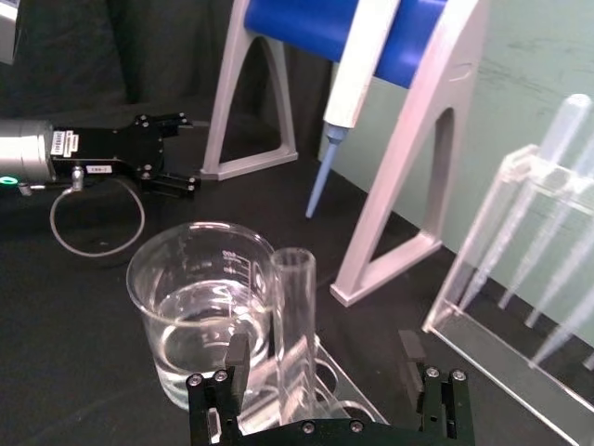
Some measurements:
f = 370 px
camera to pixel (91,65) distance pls 68.6 cm
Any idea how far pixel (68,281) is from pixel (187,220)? 15.0 cm
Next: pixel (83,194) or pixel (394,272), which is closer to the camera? pixel (394,272)
